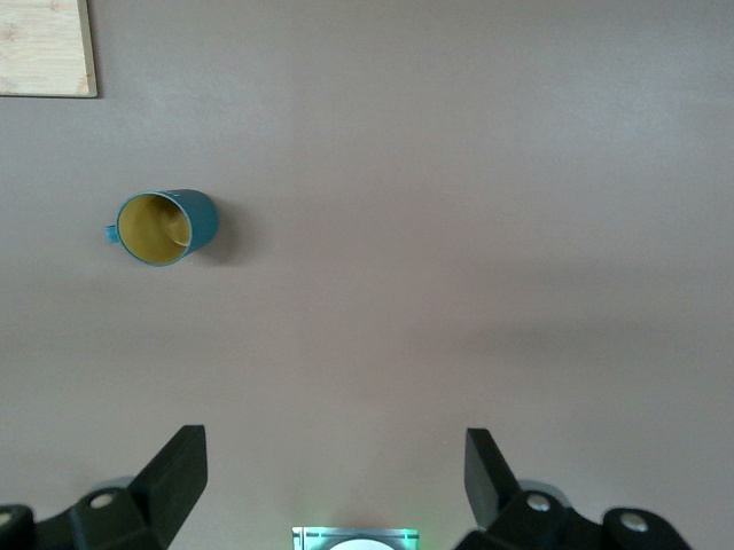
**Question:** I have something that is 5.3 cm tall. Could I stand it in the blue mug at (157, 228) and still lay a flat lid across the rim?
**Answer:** Yes

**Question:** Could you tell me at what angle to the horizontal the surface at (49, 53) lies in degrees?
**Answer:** 1 deg

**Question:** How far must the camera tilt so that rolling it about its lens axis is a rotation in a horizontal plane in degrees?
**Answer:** 14 deg

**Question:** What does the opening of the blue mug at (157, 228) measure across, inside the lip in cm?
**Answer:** 7.4 cm

